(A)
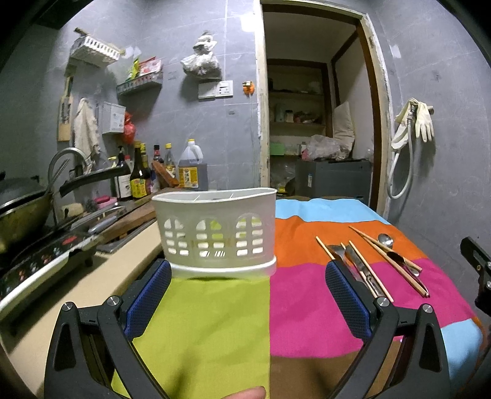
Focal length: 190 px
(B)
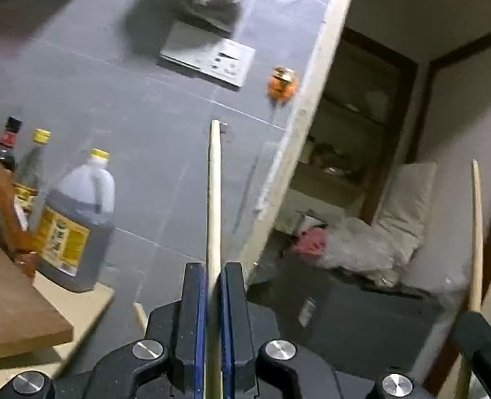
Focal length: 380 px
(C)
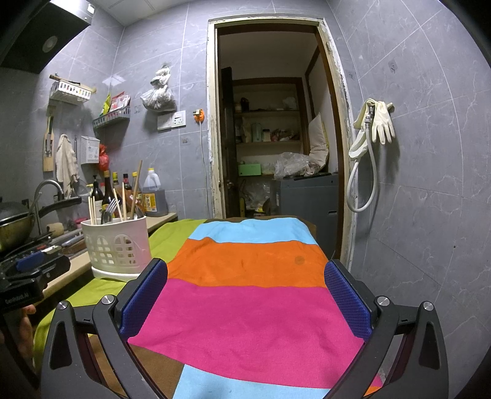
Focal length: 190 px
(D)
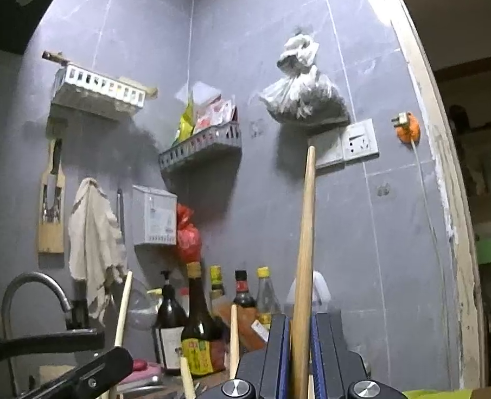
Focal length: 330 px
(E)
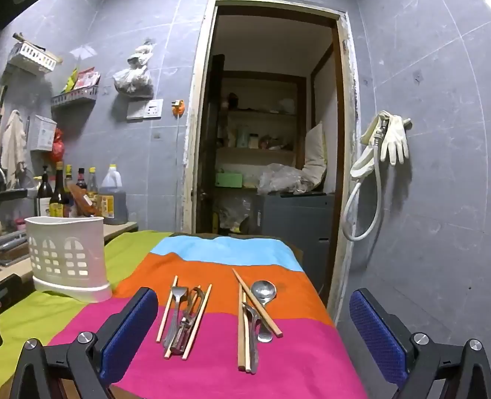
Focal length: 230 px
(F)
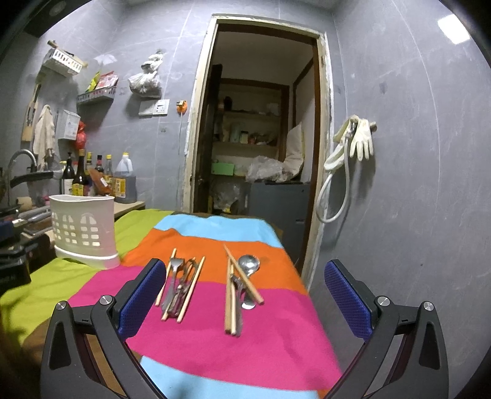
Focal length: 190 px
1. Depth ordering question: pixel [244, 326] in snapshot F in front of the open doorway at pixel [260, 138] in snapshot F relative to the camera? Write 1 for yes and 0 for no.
1
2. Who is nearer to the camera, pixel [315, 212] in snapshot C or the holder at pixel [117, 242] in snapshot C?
The holder at pixel [117, 242] in snapshot C
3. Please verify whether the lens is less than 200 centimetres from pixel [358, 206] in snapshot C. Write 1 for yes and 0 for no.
1
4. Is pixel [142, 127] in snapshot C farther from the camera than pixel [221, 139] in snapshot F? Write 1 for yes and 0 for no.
0
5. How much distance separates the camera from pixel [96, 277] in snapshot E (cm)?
28.6 centimetres
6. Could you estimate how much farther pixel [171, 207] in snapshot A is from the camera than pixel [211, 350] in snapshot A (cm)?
9.9 centimetres
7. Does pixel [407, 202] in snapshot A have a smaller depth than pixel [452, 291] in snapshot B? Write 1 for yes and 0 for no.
1
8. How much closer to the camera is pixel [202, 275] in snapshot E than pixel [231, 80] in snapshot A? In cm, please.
34.2 centimetres
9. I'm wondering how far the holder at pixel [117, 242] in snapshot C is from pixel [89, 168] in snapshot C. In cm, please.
91.1 centimetres
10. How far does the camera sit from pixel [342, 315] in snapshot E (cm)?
97.7 centimetres
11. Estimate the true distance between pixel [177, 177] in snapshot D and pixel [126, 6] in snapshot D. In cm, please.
68.5 centimetres
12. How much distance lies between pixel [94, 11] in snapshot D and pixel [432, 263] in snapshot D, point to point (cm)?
121.9 centimetres
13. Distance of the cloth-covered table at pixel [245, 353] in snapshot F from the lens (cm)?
15.2 centimetres
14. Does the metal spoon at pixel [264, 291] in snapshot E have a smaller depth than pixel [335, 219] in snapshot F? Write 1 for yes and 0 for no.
1
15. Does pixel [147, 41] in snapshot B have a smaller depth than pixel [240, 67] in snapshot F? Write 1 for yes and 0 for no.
1
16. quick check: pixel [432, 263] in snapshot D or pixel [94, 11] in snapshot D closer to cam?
Pixel [432, 263] in snapshot D
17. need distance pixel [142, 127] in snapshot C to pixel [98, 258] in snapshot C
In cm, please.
87.3 centimetres
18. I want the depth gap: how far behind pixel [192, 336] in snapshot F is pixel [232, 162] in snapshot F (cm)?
202.8 centimetres
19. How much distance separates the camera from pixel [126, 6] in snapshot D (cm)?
102.3 centimetres
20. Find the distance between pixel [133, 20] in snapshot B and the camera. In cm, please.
69.0 centimetres
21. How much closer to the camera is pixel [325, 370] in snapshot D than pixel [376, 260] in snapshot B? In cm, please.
121.5 centimetres
